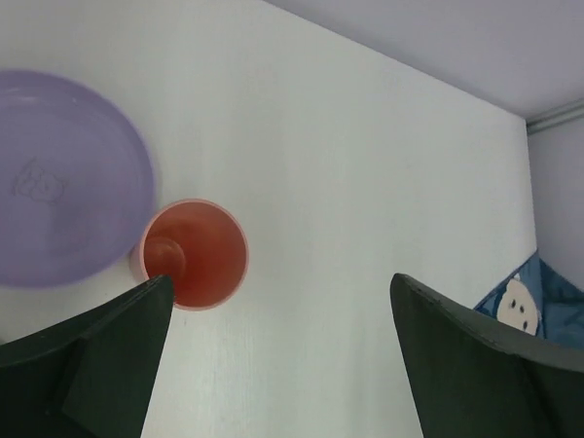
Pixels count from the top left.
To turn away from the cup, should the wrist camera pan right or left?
right
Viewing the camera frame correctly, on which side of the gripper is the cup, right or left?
left
